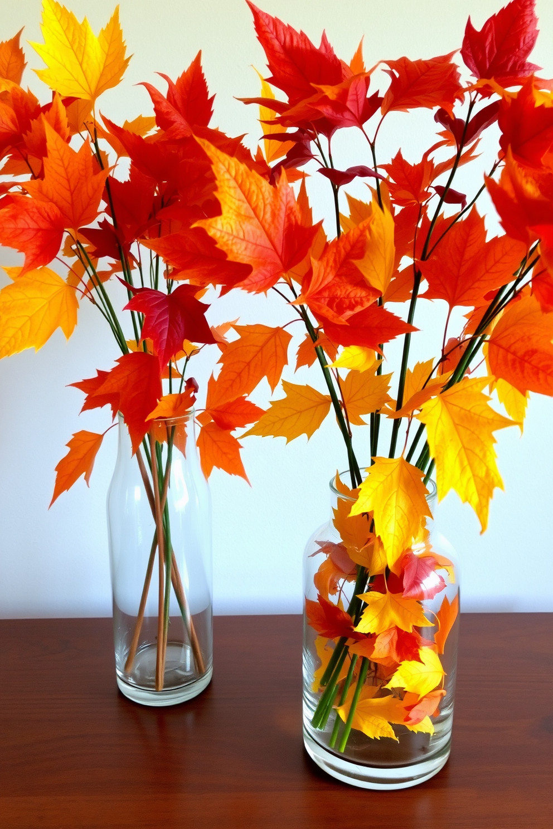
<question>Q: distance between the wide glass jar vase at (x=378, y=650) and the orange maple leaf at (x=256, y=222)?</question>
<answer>389 mm</answer>
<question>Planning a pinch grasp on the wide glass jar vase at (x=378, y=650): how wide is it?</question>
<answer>136 mm</answer>
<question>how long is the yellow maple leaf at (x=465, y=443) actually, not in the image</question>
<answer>108 mm</answer>
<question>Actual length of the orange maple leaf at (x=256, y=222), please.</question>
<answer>111 mm</answer>
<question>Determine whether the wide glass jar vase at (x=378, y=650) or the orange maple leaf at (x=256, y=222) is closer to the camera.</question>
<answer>the orange maple leaf</answer>
